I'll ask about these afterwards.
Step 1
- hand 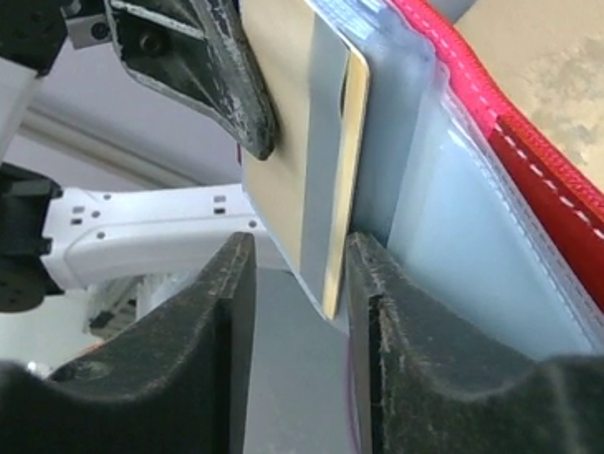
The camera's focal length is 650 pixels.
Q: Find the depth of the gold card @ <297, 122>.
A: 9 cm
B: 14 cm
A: B
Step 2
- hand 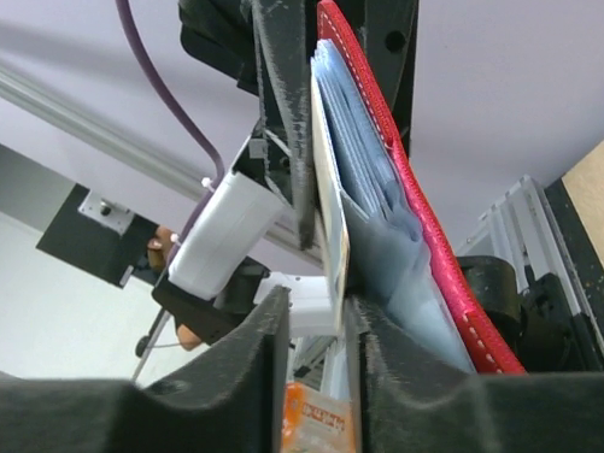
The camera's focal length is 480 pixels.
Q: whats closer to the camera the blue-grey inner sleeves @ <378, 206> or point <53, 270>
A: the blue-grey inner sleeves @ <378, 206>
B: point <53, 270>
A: A
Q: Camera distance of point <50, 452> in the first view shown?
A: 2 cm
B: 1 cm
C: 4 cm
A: C
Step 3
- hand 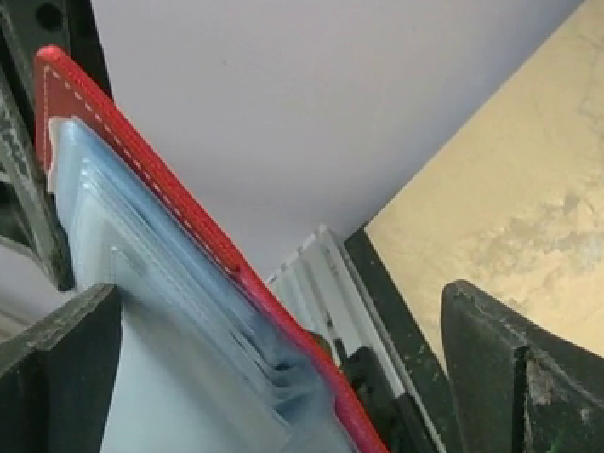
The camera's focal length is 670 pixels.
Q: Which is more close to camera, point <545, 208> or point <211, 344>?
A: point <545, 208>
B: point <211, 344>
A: B
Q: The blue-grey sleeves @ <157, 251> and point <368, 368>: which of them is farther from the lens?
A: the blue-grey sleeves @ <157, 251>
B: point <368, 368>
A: B
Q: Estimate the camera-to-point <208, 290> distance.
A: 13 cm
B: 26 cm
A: A
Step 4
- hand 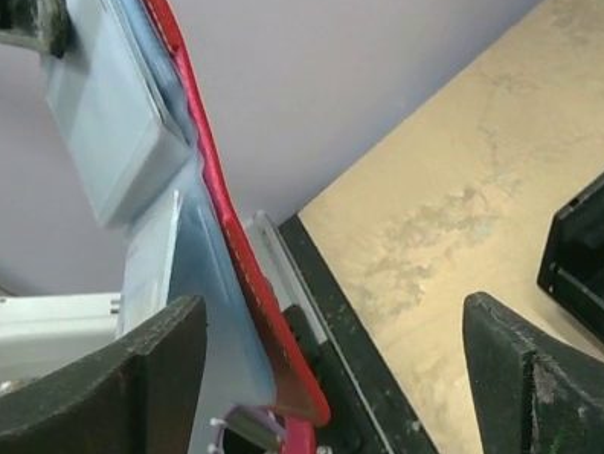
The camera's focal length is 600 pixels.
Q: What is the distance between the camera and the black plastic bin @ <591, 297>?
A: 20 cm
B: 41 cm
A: B
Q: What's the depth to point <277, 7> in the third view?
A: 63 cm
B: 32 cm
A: A
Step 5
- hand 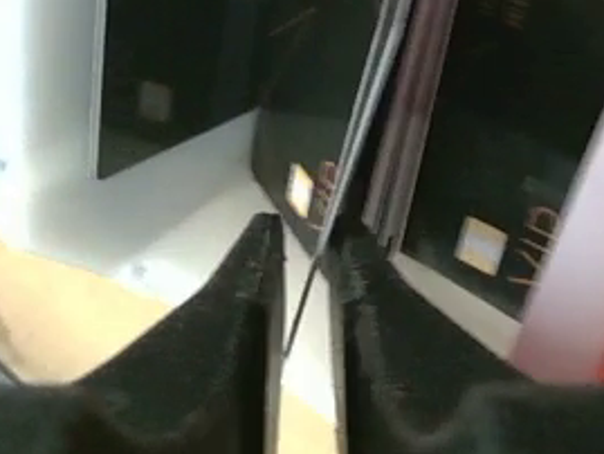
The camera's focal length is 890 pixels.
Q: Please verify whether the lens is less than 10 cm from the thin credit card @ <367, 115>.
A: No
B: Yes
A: A
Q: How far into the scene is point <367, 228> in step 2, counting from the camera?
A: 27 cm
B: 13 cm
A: B
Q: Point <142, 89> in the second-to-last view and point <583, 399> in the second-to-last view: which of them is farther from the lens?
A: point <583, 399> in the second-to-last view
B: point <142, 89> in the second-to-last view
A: B
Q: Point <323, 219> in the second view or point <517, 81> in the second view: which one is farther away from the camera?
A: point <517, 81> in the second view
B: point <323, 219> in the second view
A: A
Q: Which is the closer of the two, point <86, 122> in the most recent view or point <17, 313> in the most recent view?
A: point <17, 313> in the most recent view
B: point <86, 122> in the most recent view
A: B
